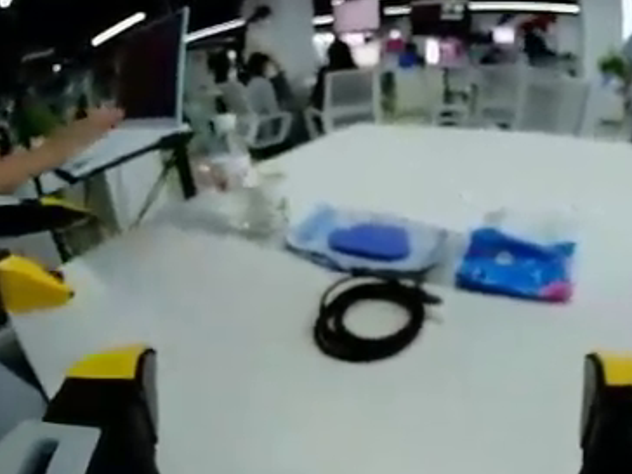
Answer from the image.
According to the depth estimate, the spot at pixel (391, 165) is 782 mm from the camera.
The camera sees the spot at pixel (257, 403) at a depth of 279 mm.
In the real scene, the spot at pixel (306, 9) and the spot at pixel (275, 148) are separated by 3315 mm, point to point.
